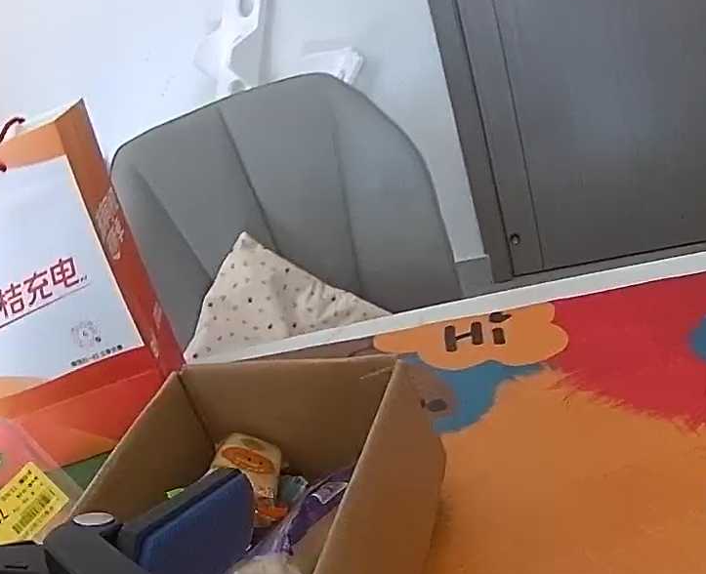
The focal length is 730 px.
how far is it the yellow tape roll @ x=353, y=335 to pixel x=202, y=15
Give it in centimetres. I can't answer that: there isn't a yellow tape roll in the photo.
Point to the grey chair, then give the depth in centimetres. x=284, y=184, 106.1 cm
